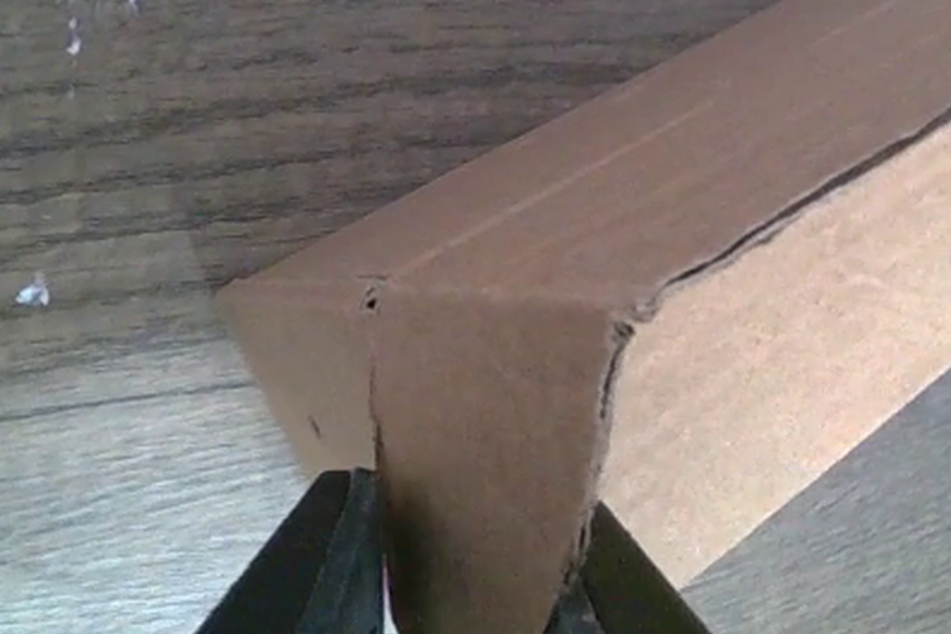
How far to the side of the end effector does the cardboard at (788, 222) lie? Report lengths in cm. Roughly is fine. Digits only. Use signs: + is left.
-4
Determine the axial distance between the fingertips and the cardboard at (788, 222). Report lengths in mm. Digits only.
25
